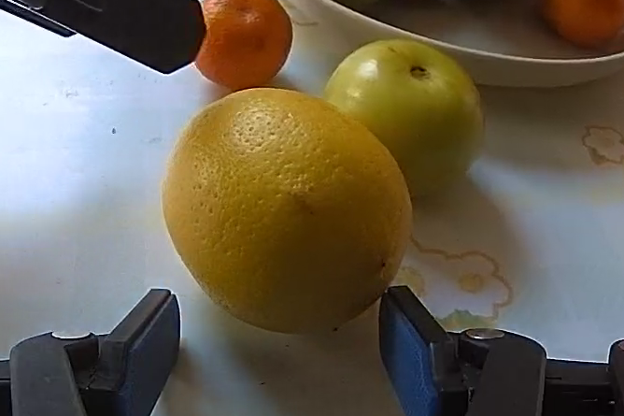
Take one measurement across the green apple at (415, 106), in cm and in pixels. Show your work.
Real size ≈ 4.4 cm
Edges: (361, 47), (469, 165)
Size in pixels = √((469 - 361)² + (165 - 47)²) = 160 px
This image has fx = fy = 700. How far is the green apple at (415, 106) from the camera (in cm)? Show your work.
Distance from the camera = focal length × real size / size in pixels = 700 × 4.4 / 160 = 19.3 cm
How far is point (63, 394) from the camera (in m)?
0.079
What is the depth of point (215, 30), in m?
0.223
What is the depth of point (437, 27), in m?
0.271
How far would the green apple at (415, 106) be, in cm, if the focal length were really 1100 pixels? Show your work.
Distance from the camera = focal length × real size / size in pixels = 1100 × 4.4 / 160 = 30.2 cm
